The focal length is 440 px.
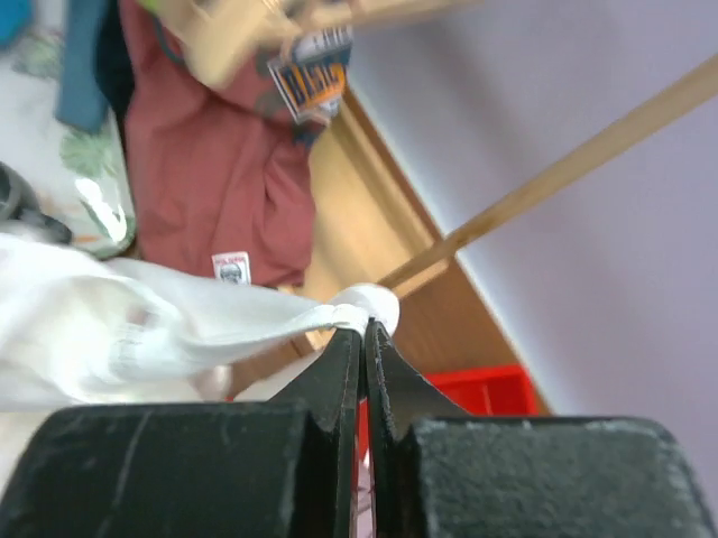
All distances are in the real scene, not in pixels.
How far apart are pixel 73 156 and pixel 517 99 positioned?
0.549 metres

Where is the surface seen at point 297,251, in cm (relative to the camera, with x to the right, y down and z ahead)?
(-8.1, -2.8, 50.9)

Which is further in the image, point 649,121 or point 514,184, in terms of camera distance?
point 514,184

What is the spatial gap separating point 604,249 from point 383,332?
527mm

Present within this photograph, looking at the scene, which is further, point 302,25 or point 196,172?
point 196,172

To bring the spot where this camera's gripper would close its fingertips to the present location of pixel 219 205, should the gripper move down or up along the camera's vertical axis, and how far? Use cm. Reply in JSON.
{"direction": "up", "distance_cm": 9.2}

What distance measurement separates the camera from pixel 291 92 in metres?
0.493

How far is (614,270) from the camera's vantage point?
22.12 inches

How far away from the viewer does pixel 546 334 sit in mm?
692

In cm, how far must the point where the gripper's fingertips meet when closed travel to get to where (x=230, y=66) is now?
13.0

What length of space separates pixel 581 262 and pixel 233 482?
0.637 m

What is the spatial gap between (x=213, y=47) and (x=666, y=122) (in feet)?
0.746

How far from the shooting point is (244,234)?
0.468 metres

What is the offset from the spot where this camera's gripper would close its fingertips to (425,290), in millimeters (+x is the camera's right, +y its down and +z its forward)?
(89, 5, 519)

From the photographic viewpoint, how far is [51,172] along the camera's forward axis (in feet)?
1.644

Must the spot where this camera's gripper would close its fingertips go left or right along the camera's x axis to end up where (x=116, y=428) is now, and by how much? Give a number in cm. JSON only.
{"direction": "left", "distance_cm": 1.7}

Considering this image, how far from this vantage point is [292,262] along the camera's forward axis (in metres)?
0.509

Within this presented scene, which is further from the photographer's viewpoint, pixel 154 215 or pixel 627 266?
pixel 627 266

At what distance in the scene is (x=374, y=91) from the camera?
0.747 metres

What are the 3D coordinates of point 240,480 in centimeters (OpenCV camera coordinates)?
(-0.9, 1.4, 3.0)

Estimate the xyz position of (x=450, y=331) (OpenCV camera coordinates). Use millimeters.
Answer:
(124, 83, 663)

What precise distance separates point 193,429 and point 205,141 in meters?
0.491

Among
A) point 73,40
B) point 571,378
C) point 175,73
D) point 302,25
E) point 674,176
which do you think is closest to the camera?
point 302,25

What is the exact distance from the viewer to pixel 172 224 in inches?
18.56

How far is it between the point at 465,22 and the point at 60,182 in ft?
1.755

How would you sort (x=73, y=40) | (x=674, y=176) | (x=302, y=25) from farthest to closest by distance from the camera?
(x=73, y=40) → (x=674, y=176) → (x=302, y=25)

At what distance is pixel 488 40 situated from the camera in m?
0.558
